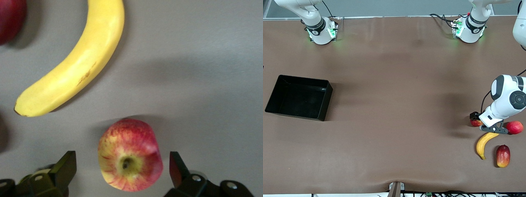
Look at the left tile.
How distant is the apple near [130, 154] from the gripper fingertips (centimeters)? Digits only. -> 2
